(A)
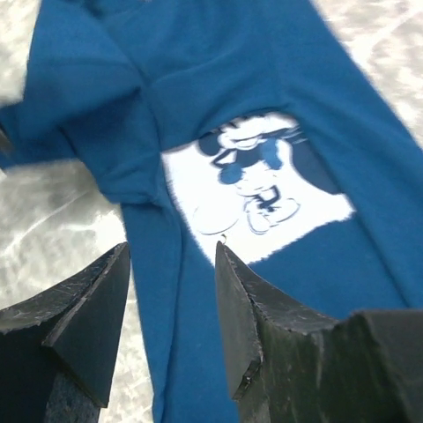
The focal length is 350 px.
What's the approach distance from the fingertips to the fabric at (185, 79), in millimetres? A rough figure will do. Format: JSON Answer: {"result_mm": 235}
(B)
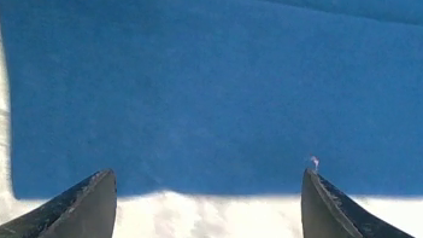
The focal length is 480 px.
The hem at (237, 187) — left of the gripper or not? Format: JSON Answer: {"result": false}
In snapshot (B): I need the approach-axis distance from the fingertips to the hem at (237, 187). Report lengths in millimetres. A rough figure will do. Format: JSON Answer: {"result_mm": 43}
